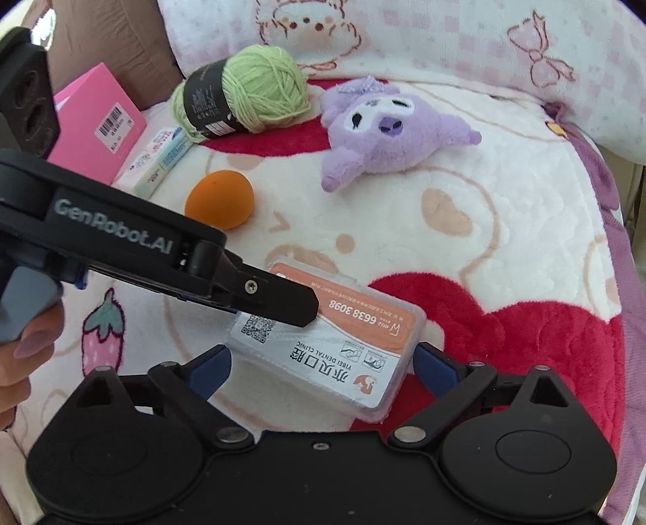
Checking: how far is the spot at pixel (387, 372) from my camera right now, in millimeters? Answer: 117 mm
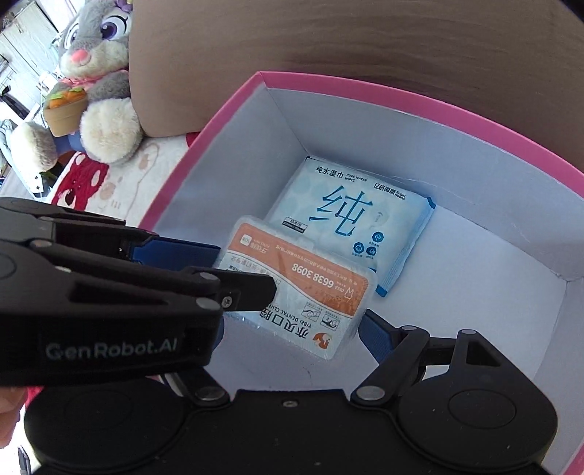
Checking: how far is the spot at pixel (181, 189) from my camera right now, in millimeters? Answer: 174 mm
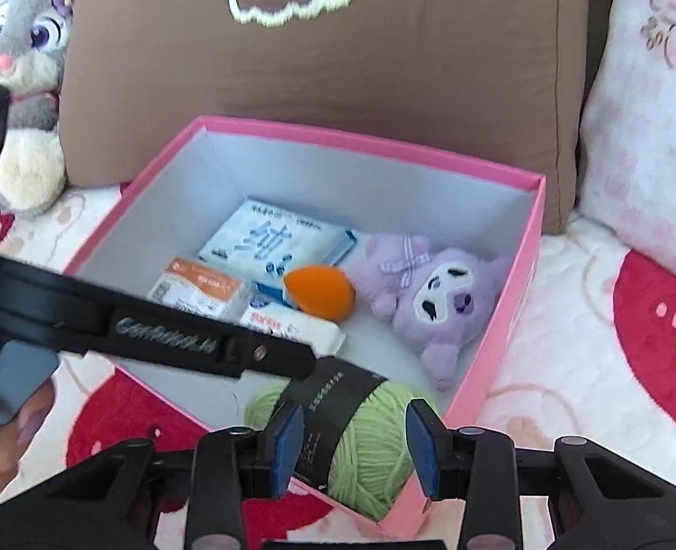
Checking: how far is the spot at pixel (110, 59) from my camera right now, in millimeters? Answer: 446 mm
